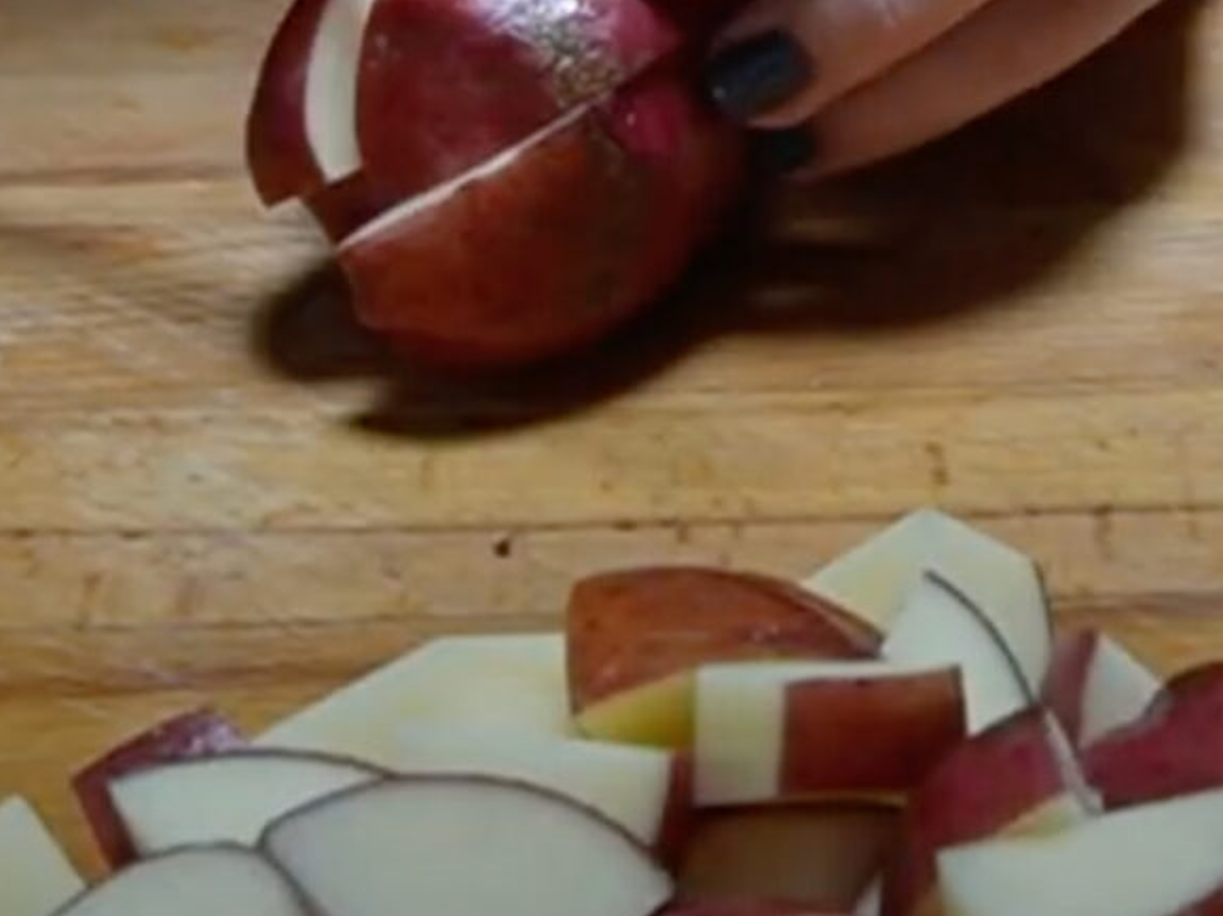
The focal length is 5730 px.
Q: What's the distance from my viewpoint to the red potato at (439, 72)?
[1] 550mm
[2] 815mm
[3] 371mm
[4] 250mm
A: [2] 815mm
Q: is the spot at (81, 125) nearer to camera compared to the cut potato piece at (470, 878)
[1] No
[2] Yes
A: [1] No
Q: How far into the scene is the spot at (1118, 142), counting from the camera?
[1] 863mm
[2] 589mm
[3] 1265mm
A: [1] 863mm
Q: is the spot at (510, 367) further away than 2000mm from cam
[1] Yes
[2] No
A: [2] No
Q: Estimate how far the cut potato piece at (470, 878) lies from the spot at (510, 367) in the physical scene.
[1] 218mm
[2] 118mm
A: [2] 118mm
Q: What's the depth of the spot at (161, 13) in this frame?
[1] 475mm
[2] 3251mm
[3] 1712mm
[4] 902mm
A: [4] 902mm
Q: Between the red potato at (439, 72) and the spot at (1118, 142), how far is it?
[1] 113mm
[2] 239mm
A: [1] 113mm
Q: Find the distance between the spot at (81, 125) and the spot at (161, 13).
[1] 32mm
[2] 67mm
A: [1] 32mm
